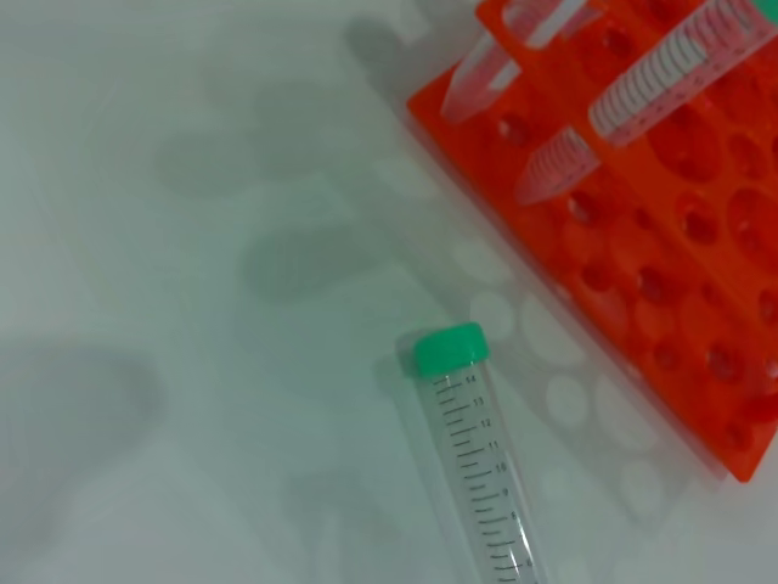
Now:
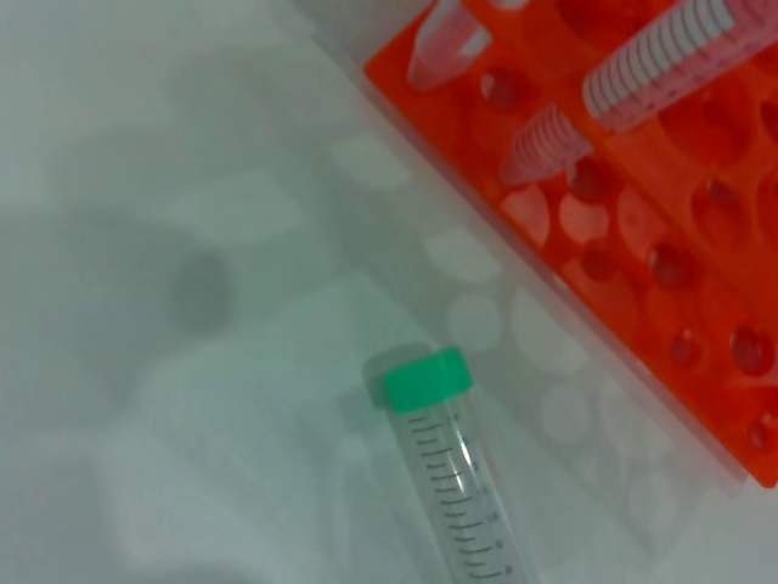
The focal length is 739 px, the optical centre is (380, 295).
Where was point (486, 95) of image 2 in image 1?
[504, 134]
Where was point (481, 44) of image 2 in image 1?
[508, 78]
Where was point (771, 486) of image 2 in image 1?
[746, 480]
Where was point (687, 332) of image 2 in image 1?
[669, 341]
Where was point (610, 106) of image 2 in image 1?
[612, 123]
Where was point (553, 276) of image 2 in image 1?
[557, 287]
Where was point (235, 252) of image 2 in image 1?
[297, 235]
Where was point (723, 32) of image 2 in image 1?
[703, 59]
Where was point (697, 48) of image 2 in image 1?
[679, 71]
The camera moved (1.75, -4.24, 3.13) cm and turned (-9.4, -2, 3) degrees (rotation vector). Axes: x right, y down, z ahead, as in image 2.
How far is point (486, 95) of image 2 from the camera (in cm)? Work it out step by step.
Match in image 1: (504, 134)
Lens distortion: small
With the camera's turn undone = (504, 134) rotated by (9.4, 2, -3) degrees = (526, -8)
Parallax in y = -8 - 95 = -103 px
Pixels from centre = -8 - 295 = -303 px
Depth = (focal length * move down - pixels from centre * move ahead) / parallax = (739 * (-4.24) - (-303) * 3.13) / (-103) = (-3133.36 - (-948.39)) / (-103) = -2184.97 / (-103) = 21.2 cm
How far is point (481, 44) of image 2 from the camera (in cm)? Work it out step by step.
Match in image 1: (508, 78)
Lens distortion: small
With the camera's turn undone = (508, 78) rotated by (9.4, 2, -3) degrees = (528, -71)
Parallax in y = -71 - 44 = -115 px
Pixels from centre = -71 - 295 = -366 px
Depth = (focal length * move down - pixels from centre * move ahead) / parallax = (739 * (-4.24) - (-366) * 3.13) / (-115) = (-3133.36 - (-1145.58)) / (-115) = -1987.78 / (-115) = 17.3 cm
